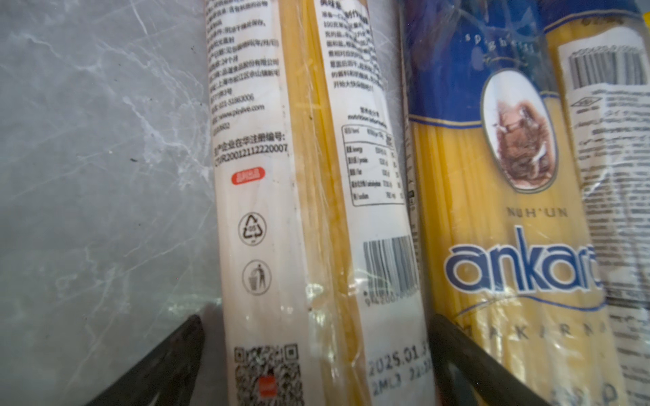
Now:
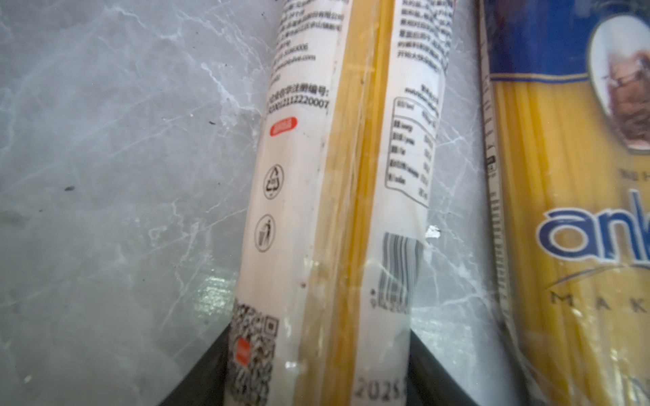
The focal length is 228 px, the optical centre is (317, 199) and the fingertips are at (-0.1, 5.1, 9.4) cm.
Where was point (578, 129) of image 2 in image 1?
[475, 170]
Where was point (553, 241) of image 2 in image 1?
[456, 274]
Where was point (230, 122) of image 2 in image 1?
[154, 159]
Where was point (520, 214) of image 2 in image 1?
[433, 248]
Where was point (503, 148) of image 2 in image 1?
[420, 184]
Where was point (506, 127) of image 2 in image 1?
[421, 166]
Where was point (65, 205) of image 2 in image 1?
out of view
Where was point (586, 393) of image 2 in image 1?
out of view
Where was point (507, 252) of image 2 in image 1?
[424, 282]
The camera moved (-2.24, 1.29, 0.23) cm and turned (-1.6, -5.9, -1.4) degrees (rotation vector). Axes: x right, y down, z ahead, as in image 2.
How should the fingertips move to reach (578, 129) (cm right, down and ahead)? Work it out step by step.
Match in image 1: (475, 170)
Lens distortion: small
With the camera's turn undone = (475, 170) rotated by (1.6, 5.9, 1.4) degrees = (514, 165)
Disparity in x = 514 - 578 = -64 px
Pixels from centre = 514 - 317 = 197 px
Depth = (focal length * move right - pixels from centre * move ahead) / disparity = (228 * (-2.24) - 197 * 0.23) / (-64) = (-510.72 - 45.31) / (-64) = -556.03 / (-64) = 8.7 cm
Right of the camera ~ 10.0 cm
Down from the camera ~ -2.5 cm
From the fingertips = (right, down, depth) - fingertips = (10.0, -2.5, 8.7) - (-0.1, 5.1, 9.4) = (10.1, -7.6, -0.7) cm
Between the fingers? no
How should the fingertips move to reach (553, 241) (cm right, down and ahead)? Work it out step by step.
Match in image 1: (456, 274)
Lens distortion: small
With the camera's turn undone = (456, 274) rotated by (1.6, 5.9, 1.4) degrees = (487, 276)
Disparity in x = 487 - 553 = -66 px
Pixels from centre = 487 - 317 = 170 px
Depth = (focal length * move right - pixels from centre * move ahead) / disparity = (228 * (-2.24) - 170 * 0.23) / (-66) = (-510.72 - 39.1) / (-66) = -549.82 / (-66) = 8.3 cm
Right of the camera ~ 8.7 cm
Down from the camera ~ 1.4 cm
From the fingertips = (right, down, depth) - fingertips = (8.7, 1.4, 8.3) - (-0.1, 5.1, 9.4) = (8.8, -3.7, -1.1) cm
Between the fingers? no
